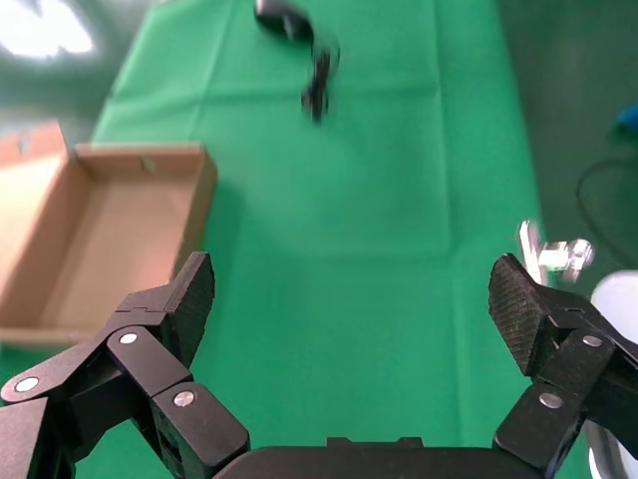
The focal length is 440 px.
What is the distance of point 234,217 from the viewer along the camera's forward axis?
516mm

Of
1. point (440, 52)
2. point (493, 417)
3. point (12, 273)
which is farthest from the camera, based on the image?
point (440, 52)

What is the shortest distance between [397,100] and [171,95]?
324 mm

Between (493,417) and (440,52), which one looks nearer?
(493,417)

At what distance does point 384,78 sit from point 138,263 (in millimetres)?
402

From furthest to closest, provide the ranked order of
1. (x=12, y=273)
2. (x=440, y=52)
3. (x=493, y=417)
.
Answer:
(x=440, y=52) → (x=12, y=273) → (x=493, y=417)

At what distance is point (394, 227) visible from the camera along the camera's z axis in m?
0.483

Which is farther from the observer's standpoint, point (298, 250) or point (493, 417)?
point (298, 250)

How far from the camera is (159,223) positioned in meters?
0.522

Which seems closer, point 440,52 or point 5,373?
point 5,373

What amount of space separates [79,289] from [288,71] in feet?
1.320

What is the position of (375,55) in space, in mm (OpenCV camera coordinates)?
(81, -265, 625)

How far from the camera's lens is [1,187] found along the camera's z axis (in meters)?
0.565

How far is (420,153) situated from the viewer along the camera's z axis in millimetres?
529

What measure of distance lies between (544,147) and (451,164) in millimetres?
117

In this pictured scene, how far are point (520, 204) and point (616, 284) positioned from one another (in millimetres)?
124

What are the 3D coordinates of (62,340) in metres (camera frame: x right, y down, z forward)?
(-0.256, 0.101, 0.432)

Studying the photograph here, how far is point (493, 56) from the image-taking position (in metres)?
0.596

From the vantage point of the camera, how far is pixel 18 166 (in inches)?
22.72

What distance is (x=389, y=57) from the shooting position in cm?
62.0

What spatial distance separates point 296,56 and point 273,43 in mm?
50

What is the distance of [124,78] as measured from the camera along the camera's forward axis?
2.188 feet

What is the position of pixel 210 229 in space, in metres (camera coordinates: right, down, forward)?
(-0.127, -0.012, 0.511)
